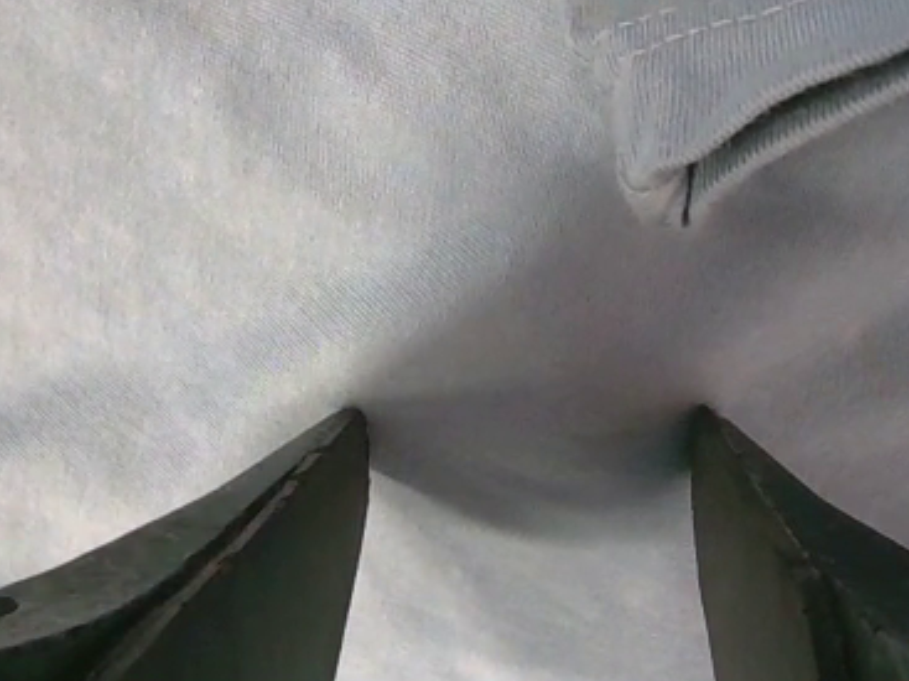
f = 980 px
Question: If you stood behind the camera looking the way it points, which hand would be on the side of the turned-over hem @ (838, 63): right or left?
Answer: Right

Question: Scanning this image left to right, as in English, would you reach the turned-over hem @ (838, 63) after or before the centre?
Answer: After

